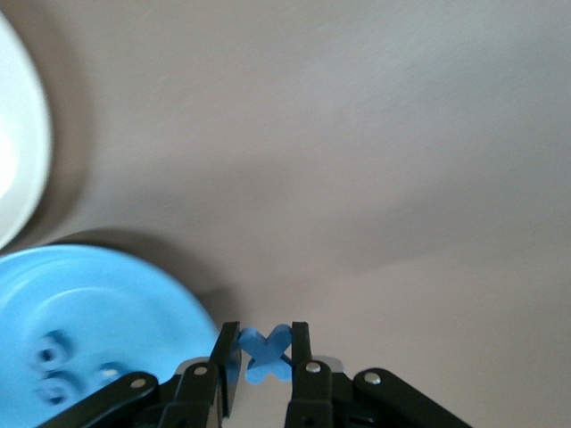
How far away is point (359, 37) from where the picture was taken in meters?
0.218

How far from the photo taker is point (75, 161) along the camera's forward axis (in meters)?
0.231

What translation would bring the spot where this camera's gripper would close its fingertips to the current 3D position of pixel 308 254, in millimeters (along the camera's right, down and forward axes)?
(26, -31, 86)

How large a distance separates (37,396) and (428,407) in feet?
0.988

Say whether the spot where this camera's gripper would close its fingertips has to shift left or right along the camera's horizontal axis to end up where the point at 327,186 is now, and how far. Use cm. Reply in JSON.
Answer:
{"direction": "right", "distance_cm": 3.9}

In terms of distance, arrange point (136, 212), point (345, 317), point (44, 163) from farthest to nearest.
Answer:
1. point (345, 317)
2. point (136, 212)
3. point (44, 163)

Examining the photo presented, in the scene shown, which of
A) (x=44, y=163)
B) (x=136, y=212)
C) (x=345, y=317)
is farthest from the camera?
(x=345, y=317)

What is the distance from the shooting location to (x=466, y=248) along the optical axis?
0.831ft

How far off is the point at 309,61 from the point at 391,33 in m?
0.055

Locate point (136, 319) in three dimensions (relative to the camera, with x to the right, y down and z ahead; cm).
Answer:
(-11.1, 7.7, 25.4)

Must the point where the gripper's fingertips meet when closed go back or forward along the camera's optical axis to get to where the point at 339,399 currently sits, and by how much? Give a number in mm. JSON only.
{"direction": "back", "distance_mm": 58}

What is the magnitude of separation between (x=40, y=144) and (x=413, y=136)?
237 mm

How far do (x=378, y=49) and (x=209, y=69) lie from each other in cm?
10.9

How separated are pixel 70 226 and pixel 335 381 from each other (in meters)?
0.216

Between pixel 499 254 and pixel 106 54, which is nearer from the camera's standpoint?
pixel 106 54

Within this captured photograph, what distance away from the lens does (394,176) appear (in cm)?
23.9

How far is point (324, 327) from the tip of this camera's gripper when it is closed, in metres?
0.111

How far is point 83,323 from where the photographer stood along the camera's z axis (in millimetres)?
254

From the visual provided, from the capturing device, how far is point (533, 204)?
0.812ft

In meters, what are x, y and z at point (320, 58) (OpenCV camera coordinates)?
(0.021, -0.101, 0.220)

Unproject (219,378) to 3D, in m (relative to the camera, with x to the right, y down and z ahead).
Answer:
(-0.023, 0.056, 0.117)

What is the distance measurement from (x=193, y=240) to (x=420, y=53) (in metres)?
0.197

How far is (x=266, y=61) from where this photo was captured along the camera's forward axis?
0.721 feet

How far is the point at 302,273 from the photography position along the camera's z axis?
25.3 cm

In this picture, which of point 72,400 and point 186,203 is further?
point 72,400

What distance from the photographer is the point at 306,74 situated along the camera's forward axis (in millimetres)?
222

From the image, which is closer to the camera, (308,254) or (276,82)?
(276,82)
